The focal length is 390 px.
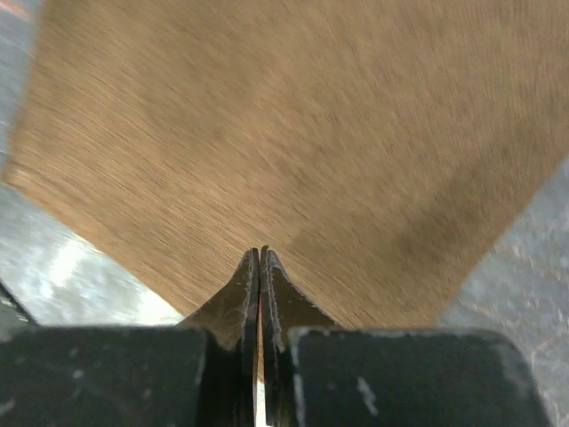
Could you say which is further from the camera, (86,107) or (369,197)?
(86,107)

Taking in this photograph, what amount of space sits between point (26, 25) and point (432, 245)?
238mm

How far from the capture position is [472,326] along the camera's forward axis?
6.43 inches

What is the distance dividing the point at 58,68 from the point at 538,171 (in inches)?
9.11

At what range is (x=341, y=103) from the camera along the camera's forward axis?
15.7 cm

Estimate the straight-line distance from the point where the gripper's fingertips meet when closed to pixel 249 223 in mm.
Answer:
37

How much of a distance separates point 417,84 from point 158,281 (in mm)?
159

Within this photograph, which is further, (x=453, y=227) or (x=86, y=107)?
(x=86, y=107)

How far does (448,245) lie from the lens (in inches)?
6.10

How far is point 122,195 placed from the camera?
0.205 meters

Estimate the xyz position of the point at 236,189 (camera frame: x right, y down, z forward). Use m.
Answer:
(-0.023, -0.012, 0.181)

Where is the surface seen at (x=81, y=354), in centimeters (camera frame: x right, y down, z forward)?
(-1.8, 1.2, 3.2)

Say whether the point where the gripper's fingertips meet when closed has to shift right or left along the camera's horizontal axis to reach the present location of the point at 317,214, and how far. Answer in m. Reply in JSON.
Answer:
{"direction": "right", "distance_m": 0.024}

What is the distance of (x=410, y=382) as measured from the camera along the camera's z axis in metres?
0.032

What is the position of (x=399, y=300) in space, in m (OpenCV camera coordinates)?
(0.048, 0.037, 0.164)

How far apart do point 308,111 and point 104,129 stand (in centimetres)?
11.3

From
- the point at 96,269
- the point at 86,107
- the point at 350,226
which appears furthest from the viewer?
the point at 96,269

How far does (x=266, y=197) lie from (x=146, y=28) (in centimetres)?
9.9

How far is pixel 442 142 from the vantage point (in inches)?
5.84

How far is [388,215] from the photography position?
16.0 cm

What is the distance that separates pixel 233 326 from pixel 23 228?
8.87 inches

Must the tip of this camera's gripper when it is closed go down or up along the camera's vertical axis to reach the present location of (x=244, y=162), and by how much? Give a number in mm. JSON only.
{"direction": "up", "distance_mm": 41}

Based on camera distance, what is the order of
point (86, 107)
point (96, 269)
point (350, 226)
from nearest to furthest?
point (350, 226) < point (86, 107) < point (96, 269)

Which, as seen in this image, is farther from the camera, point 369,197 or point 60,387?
point 369,197

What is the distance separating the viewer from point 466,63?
0.140 meters

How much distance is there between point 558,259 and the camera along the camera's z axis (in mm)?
144

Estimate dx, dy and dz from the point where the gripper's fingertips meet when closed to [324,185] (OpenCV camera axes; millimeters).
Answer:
(27, -29, 17)
